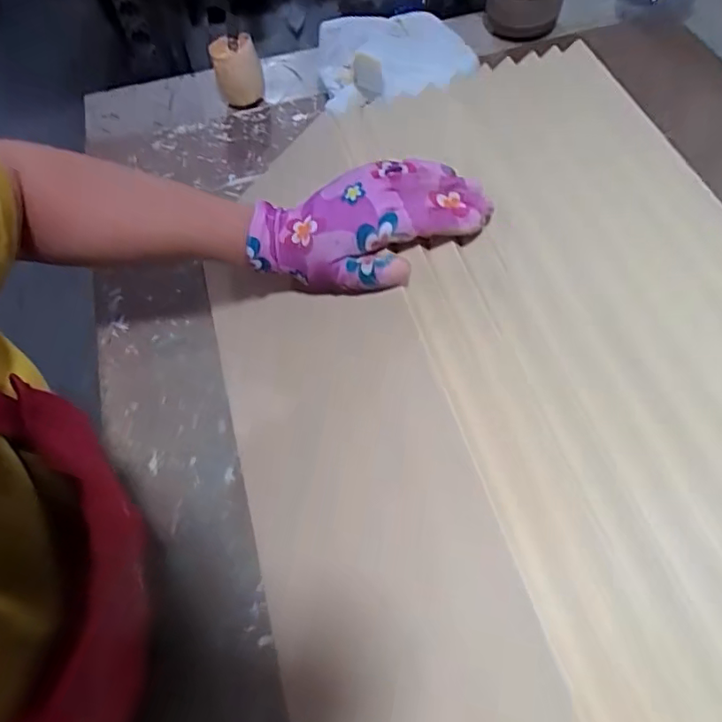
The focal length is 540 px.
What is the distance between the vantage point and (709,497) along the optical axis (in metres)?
0.320

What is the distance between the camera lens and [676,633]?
0.947 feet

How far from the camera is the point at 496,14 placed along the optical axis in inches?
31.26

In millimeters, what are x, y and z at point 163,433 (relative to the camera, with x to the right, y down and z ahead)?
(-182, 66, 501)

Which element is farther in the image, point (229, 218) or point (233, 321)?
point (233, 321)

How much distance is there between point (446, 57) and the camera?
0.767 m

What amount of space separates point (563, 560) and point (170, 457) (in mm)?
334

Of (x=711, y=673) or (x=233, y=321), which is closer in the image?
(x=711, y=673)

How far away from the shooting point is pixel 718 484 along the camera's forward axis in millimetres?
324

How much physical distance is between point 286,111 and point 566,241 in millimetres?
457

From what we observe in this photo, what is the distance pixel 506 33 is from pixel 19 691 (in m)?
0.926

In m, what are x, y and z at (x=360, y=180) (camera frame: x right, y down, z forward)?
(0.000, -0.141, 0.424)

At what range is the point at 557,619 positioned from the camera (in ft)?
0.977

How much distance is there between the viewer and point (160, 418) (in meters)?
0.509

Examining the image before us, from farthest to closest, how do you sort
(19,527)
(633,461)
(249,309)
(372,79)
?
(372,79), (249,309), (633,461), (19,527)

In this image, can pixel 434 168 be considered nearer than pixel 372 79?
Yes

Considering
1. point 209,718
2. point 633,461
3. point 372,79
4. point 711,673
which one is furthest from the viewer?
point 372,79

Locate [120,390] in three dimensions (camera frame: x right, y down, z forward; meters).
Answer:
(-0.232, 0.029, 0.525)

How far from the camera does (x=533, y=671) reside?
0.293 meters

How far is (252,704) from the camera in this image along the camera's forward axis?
0.387 meters

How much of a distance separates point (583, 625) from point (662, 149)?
0.378 meters

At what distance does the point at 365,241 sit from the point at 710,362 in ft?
0.820
